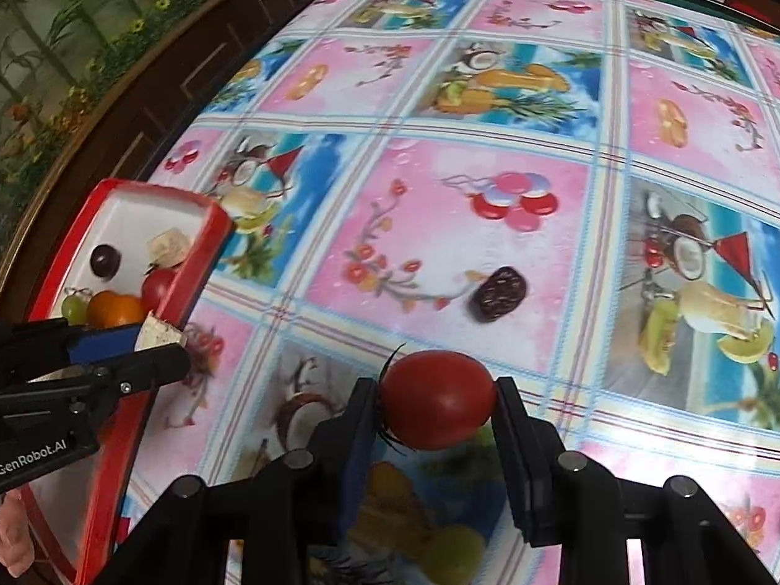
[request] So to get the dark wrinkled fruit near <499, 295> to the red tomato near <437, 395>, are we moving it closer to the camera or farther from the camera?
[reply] closer
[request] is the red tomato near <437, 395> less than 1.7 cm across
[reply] no
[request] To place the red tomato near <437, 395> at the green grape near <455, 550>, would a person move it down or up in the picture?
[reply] down
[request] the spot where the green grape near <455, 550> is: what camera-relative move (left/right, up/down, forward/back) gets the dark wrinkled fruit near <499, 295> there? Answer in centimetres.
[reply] 2.0 to the left, then 9.0 down, then 4.2 back
